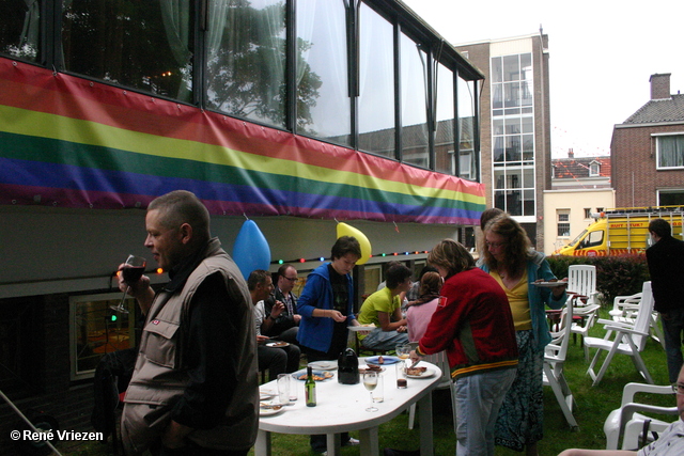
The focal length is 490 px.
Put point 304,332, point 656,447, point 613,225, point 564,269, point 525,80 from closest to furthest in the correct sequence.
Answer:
point 656,447 → point 304,332 → point 564,269 → point 613,225 → point 525,80

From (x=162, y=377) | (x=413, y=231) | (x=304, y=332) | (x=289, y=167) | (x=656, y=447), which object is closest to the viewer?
(x=162, y=377)

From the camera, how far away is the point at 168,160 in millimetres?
4359

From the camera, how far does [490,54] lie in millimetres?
32688

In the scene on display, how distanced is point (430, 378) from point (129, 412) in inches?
98.1

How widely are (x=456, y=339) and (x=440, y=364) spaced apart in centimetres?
169

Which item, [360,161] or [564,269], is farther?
[564,269]

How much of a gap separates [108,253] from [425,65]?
7.40m

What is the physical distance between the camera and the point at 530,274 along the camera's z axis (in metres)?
3.70

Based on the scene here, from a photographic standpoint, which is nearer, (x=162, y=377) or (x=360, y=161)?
(x=162, y=377)

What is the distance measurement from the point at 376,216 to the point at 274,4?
316 cm

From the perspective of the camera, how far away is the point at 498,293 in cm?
303

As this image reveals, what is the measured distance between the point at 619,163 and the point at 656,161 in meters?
1.66

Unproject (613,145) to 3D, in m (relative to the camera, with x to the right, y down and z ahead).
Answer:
(15.14, -4.58, 27.55)

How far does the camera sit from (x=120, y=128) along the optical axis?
3.99m

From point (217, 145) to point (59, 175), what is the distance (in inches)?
62.8

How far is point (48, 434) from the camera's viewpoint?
423 centimetres

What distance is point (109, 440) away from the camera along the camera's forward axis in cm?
473

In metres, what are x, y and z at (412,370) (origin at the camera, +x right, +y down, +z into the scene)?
(0.55, 1.12, 3.88)

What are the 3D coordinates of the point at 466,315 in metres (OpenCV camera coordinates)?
(0.76, 0.53, 3.02)

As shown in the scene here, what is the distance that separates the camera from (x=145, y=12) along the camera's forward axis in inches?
174

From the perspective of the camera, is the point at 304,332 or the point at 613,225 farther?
the point at 613,225

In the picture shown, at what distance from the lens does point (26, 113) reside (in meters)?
3.37
